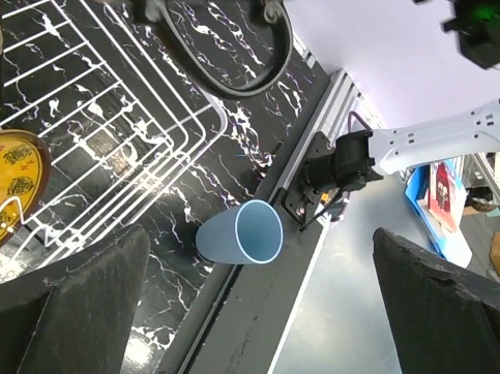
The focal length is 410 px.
What's the z-distance of the dish rack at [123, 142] from the camera? Tell me briefly.
Answer:
Roughly 51.4 cm from the viewpoint.
Please say whether the dish rack lies to the right of the robot's hand. Return a boolean.
Answer:
false
